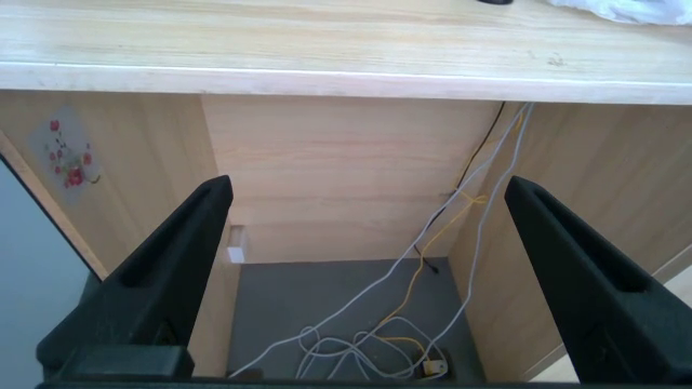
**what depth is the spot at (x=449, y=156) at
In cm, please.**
~92.9 centimetres

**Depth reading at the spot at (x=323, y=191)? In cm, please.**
~99.0 centimetres

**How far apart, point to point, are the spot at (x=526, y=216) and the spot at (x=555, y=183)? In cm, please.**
~72.9 centimetres

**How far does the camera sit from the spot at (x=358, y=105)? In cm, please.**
~80.0 centimetres

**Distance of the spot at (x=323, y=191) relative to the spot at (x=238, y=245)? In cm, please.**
~31.3 centimetres

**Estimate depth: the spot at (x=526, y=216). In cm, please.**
~12.1 centimetres

